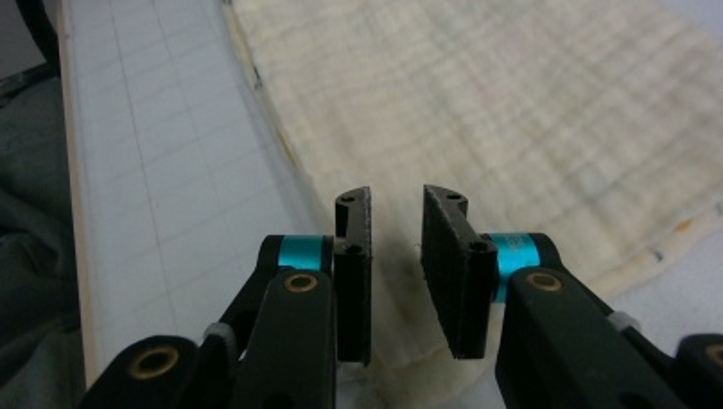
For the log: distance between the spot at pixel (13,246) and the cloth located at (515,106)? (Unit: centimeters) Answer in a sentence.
In the real scene, the spot at pixel (13,246) and the cloth located at (515,106) are separated by 31.1 centimeters, point to point.
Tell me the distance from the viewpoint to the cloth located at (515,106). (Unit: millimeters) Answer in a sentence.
In camera coordinates, the cloth located at (515,106) has a depth of 141 millimeters.
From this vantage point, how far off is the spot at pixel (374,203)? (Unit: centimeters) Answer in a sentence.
The spot at pixel (374,203) sits 13.0 centimeters from the camera.
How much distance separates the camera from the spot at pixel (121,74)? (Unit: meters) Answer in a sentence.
The camera sees the spot at pixel (121,74) at a depth of 0.187 meters.
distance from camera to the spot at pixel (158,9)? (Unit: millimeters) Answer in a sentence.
Along the camera's viewing axis, the spot at pixel (158,9) is 211 millimeters out.
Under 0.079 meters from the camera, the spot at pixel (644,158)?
no
